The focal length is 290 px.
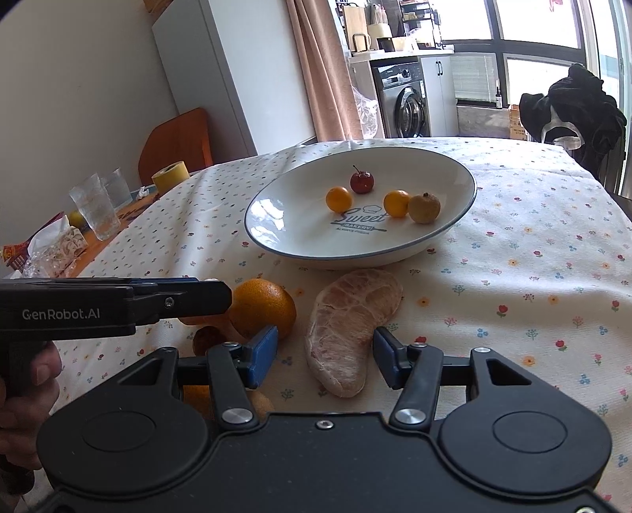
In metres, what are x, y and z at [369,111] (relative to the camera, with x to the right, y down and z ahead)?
(0.224, -0.752, 1.334)

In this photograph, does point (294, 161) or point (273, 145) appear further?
point (273, 145)

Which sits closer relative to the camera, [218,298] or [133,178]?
[218,298]

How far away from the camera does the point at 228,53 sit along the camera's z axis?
2.584ft

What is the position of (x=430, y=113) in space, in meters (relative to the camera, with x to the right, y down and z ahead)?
(0.769, -1.073, 1.849)

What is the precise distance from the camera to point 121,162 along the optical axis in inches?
41.41

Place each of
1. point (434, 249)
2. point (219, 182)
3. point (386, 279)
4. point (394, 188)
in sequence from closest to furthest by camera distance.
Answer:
point (386, 279)
point (434, 249)
point (394, 188)
point (219, 182)

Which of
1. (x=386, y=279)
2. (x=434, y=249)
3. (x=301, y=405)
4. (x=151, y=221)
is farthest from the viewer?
(x=151, y=221)

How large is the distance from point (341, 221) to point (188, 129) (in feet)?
3.50

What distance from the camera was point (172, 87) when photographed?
106.7cm

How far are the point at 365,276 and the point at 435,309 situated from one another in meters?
0.05

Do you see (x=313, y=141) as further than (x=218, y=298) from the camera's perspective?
Yes

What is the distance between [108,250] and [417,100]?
6.320 ft

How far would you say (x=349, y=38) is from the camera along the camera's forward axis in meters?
1.28

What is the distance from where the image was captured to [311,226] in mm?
275

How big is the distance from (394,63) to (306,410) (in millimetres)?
1848

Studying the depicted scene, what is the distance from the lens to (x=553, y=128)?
726mm

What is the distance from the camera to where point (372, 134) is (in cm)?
141.5

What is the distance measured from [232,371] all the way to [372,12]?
2743 millimetres

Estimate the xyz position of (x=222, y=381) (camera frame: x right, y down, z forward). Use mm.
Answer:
(-27, 31, 69)

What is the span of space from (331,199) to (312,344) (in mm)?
161

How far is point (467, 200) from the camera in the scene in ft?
0.64

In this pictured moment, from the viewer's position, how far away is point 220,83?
875 mm
